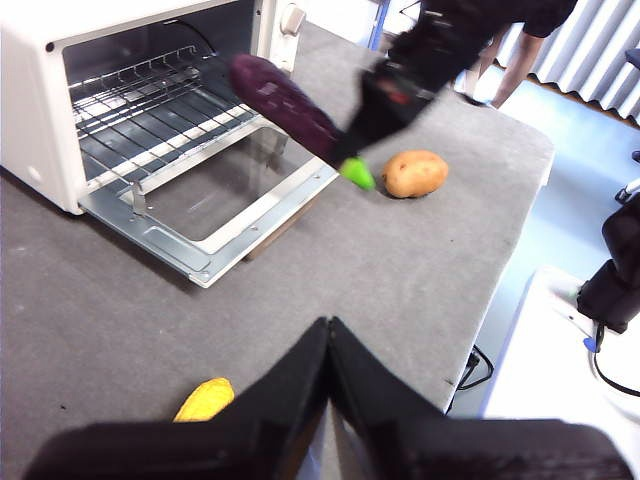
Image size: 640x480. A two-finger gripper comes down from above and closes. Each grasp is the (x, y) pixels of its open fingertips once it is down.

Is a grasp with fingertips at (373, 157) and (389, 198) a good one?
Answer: No

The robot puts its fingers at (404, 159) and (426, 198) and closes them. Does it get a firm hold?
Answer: Yes

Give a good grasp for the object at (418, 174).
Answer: [[381, 164], [441, 191]]

